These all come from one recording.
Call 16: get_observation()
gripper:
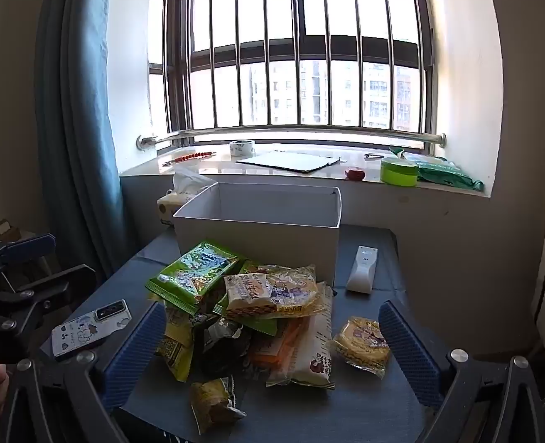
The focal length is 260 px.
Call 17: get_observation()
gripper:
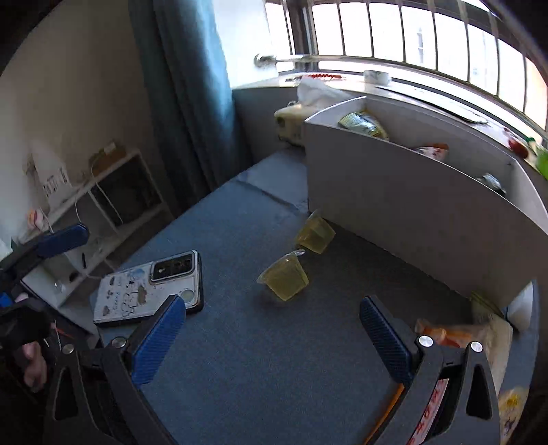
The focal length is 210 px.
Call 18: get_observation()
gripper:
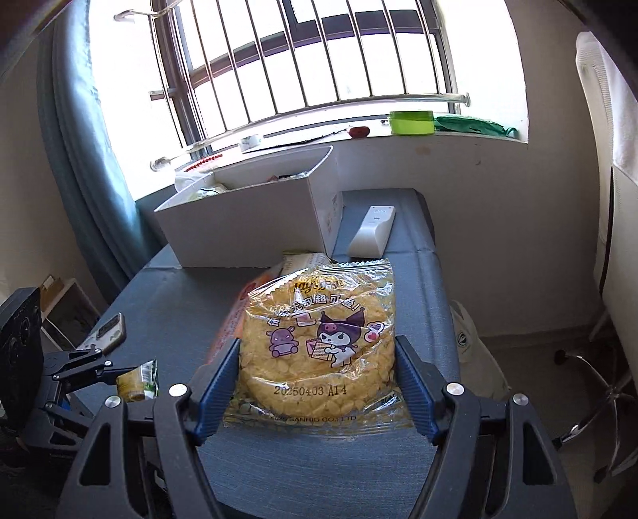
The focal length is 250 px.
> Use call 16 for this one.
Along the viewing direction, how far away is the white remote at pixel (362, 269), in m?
0.423
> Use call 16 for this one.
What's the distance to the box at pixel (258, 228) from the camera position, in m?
0.396
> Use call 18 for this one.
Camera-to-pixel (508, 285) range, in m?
0.567
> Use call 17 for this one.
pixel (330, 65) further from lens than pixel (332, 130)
Yes
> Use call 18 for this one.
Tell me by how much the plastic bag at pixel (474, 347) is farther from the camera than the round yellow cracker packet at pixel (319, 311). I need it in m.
0.428
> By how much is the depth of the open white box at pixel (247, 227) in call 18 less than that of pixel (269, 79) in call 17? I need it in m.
0.312
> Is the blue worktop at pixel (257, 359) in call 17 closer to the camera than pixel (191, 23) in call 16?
Yes
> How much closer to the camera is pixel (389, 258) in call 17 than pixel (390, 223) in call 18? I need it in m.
0.153
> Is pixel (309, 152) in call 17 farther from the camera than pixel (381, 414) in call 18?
Yes
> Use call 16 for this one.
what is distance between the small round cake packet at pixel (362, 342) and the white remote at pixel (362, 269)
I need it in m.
0.163
